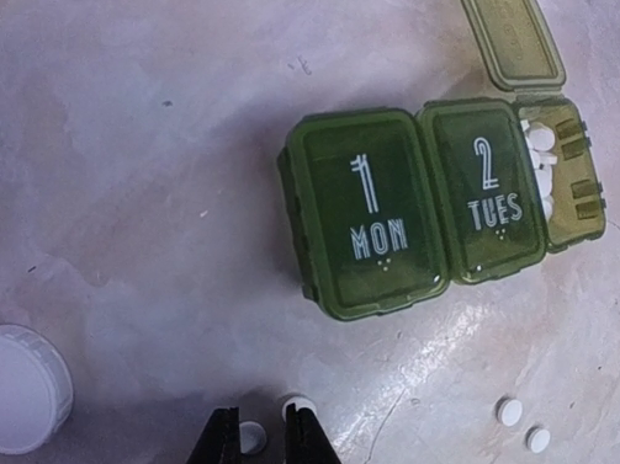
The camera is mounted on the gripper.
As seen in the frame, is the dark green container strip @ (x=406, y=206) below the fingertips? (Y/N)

N

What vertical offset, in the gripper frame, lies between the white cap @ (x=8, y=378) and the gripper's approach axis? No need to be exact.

up: 2 centimetres

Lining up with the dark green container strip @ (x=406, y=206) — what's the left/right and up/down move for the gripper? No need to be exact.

right: 3 centimetres, up: 5 centimetres

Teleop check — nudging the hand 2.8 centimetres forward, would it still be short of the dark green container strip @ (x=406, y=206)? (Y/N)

N

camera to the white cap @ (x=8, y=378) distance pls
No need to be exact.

about 8 centimetres

